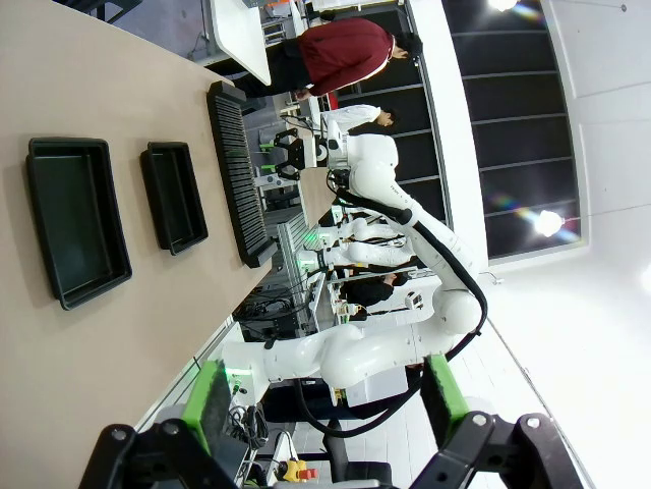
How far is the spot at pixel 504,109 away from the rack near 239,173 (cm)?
498.0 centimetres
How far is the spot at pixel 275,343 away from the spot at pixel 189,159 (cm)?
56.7 centimetres
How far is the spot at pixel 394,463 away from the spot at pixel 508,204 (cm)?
399.8 centimetres
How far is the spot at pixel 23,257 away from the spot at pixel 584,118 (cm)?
585.8 centimetres
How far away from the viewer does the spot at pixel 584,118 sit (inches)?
158.9 inches
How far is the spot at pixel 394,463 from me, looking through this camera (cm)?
252.2 centimetres
